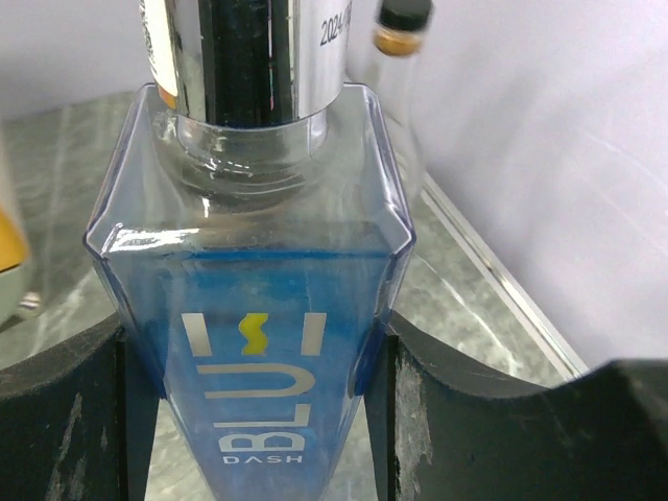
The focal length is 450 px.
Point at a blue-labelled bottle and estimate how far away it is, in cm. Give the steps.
Pixel: (249, 235)
Opposite edges: (90, 250), (409, 250)
Span in the image = 409 − 90 = 319 px
Real span ≈ 5.9 cm
Depth = focal length × real span / span in the image = 450 × 5.9 / 319 = 8.3 cm
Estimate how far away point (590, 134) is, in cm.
35.5
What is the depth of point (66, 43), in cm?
50.5
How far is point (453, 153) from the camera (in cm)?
50.7
